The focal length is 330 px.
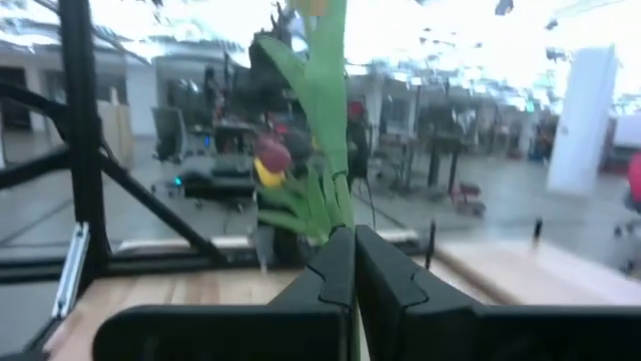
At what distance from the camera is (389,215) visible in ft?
12.739

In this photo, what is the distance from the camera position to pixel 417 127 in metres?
4.770

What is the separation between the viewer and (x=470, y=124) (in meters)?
4.718

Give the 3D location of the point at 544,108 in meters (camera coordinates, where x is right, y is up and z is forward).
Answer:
(3.164, 1.038, 4.574)

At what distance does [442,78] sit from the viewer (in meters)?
4.611

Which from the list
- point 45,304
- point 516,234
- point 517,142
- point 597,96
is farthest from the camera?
point 517,142

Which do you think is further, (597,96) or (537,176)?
(537,176)

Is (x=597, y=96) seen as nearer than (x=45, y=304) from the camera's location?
No

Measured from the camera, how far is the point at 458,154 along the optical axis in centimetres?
482.2

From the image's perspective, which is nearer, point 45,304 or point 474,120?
point 45,304

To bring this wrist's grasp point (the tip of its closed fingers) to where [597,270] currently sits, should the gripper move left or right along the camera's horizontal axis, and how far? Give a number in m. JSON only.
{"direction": "right", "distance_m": 0.357}

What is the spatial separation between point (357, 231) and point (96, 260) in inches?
25.76

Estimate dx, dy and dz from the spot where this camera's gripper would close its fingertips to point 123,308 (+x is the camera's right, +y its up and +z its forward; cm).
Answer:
(-32.7, -18.3, 40.7)

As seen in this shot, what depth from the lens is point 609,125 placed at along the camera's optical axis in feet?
13.481

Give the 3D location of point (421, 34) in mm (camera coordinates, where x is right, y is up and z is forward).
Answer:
(1389, 2050, 4506)

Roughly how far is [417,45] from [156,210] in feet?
15.408

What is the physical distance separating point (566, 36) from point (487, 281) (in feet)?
17.663

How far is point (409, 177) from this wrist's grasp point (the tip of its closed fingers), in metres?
5.005

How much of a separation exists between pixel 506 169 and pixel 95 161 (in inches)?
207.71

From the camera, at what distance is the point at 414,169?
4.909m

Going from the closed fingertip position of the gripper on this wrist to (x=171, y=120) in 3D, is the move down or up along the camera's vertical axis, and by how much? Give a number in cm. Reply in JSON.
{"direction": "up", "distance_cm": 70.5}

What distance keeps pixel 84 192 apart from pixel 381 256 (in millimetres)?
637

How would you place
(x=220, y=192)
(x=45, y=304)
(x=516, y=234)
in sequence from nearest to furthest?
1. (x=45, y=304)
2. (x=220, y=192)
3. (x=516, y=234)

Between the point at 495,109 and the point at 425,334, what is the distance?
5341 millimetres

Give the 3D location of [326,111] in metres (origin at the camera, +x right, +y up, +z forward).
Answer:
(0.002, 0.029, 0.134)

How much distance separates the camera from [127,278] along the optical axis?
603 millimetres

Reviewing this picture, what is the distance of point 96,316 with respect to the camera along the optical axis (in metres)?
0.490
